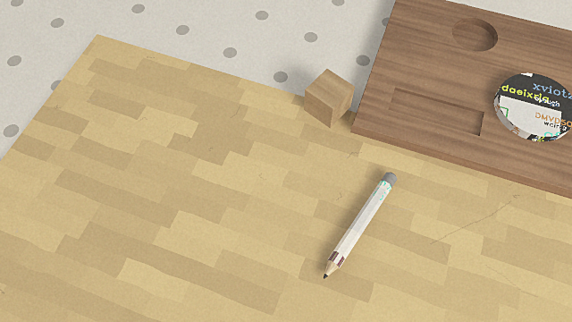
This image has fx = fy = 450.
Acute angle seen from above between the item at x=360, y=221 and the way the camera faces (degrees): 36
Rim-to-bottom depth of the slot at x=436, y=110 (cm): 0.3
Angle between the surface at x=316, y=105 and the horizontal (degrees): 90
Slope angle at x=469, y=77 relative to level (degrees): 0
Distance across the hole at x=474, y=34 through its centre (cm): 3.6
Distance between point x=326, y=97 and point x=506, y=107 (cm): 12.8
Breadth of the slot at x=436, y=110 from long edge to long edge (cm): 2.2
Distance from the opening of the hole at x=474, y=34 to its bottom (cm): 0.7
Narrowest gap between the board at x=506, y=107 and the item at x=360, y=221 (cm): 2.5
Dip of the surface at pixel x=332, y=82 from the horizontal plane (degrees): 0
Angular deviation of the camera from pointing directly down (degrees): 28
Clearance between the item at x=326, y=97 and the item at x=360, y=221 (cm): 5.3
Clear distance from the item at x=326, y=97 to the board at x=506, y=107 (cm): 0.6
